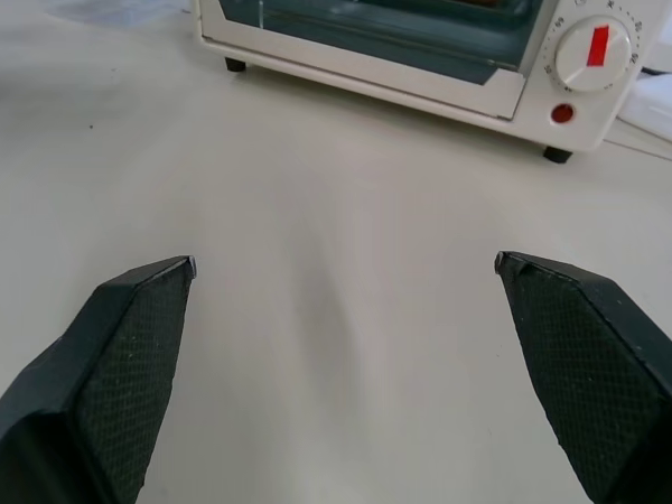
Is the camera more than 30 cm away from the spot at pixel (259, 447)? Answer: no
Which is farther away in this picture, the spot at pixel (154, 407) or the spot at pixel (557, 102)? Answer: the spot at pixel (557, 102)
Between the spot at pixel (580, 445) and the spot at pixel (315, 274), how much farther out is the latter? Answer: 14.8 cm
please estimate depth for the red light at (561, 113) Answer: 29.2 cm
